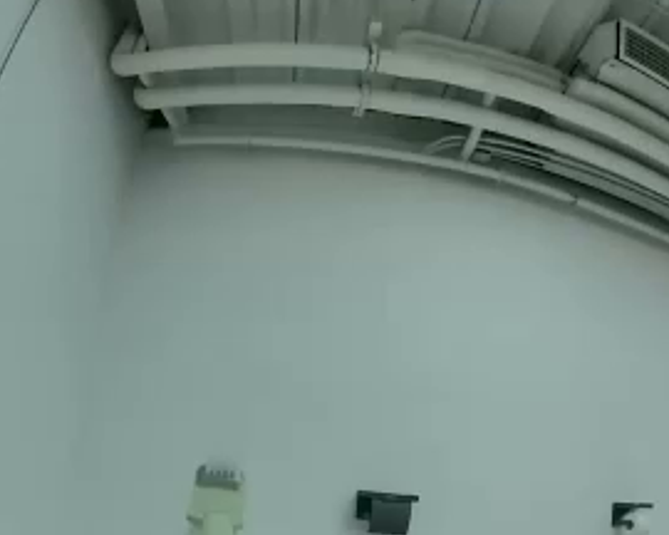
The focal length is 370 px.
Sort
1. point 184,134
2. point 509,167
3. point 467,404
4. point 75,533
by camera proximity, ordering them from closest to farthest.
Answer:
1. point 75,533
2. point 467,404
3. point 184,134
4. point 509,167

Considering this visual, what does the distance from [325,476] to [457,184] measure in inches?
59.13

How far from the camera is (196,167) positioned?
68.68 inches

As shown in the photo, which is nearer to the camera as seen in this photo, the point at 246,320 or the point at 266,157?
the point at 246,320

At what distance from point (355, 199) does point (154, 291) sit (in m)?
0.958

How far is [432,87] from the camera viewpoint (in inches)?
69.94

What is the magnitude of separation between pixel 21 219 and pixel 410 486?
1482mm

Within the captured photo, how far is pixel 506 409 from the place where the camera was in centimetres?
139.6

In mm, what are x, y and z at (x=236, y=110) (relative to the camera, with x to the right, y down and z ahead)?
(-475, -862, 2033)

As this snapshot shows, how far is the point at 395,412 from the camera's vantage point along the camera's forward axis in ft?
4.248

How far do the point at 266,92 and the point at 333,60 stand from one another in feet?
0.968

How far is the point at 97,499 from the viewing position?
0.907 metres

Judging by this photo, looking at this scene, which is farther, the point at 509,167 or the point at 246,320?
the point at 509,167

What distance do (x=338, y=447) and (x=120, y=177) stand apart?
1447 millimetres

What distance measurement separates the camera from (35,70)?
88.5 centimetres

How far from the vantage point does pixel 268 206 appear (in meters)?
1.673

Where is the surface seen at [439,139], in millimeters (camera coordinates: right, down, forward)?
(514, -620, 1950)

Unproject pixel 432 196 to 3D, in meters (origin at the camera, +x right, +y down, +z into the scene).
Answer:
(0.454, -0.333, 1.885)

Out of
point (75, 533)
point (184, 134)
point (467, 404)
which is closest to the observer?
point (75, 533)

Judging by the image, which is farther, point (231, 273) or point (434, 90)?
point (434, 90)

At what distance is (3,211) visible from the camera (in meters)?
0.751

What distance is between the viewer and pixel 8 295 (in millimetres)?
748

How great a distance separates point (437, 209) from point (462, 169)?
0.272m
